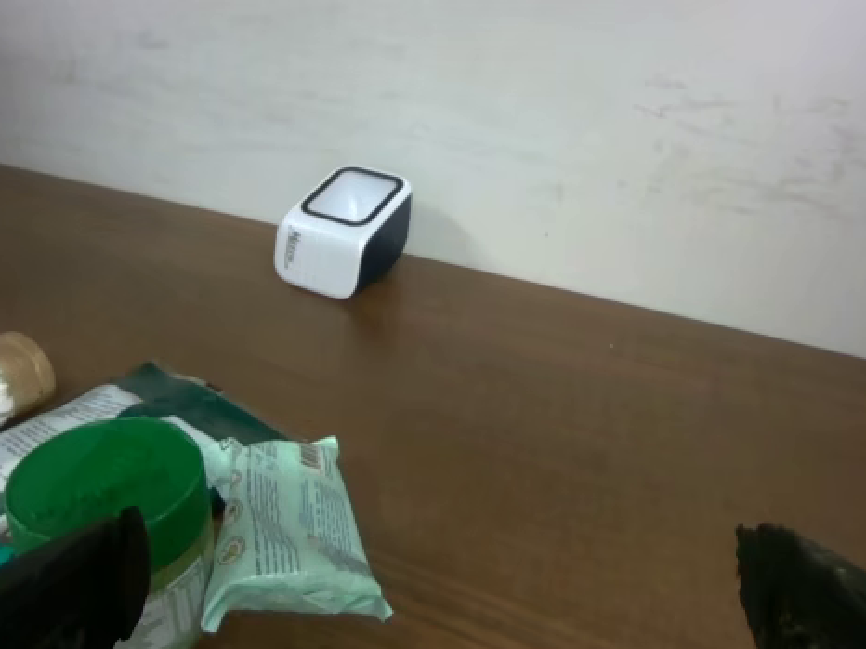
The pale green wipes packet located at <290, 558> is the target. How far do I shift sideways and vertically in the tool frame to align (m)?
0.058 m left, then 0.116 m down
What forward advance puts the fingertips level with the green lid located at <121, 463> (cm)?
11.1 cm
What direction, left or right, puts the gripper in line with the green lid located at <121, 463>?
left
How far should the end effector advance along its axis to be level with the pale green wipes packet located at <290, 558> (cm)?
11.4 cm
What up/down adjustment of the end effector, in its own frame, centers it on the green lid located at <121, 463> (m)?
0.067 m down
